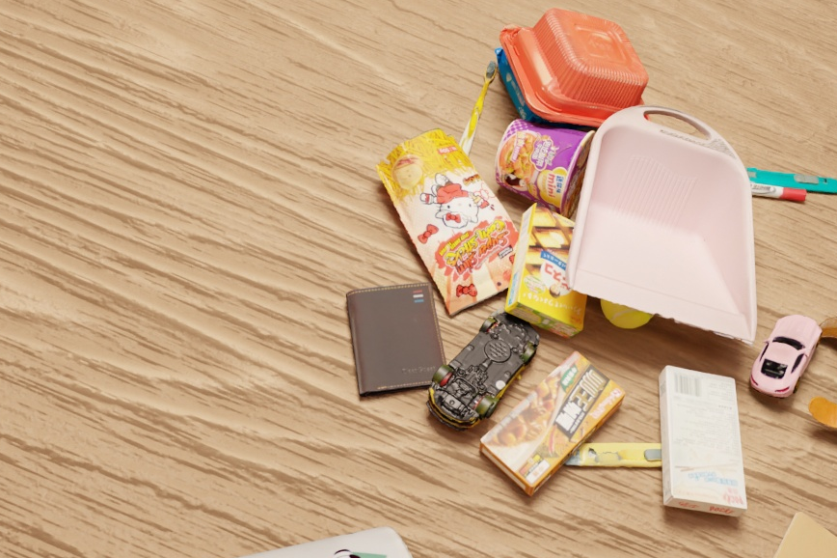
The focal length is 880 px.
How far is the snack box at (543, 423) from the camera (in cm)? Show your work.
Edge pixels: (501, 470), (602, 373)
Physical size ≈ 14.9 cm
Size in pixels = √((602 - 501)² + (470 - 373)²) = 140 px
Depth = focal length · physical size / size in pixels = 880 · 14.9 / 140 = 93.7 cm
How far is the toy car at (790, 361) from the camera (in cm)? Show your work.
Edge pixels: (805, 316), (765, 394)
Physical size ≈ 10.2 cm
Size in pixels = √((805 - 765)² + (394 - 316)²) = 88 px
Depth = focal length · physical size / size in pixels = 880 · 10.2 / 88 = 102.0 cm
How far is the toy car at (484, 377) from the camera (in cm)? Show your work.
Edge pixels: (520, 319), (443, 423)
Physical size ≈ 13.8 cm
Size in pixels = √((520 - 443)² + (423 - 319)²) = 129 px
Depth = focal length · physical size / size in pixels = 880 · 13.8 / 129 = 94.1 cm
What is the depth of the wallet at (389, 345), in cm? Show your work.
Edge pixels: (389, 286), (403, 389)
Physical size ≈ 11.3 cm
Size in pixels = √((403 - 389)² + (389 - 286)²) = 104 px
Depth = focal length · physical size / size in pixels = 880 · 11.3 / 104 = 95.6 cm
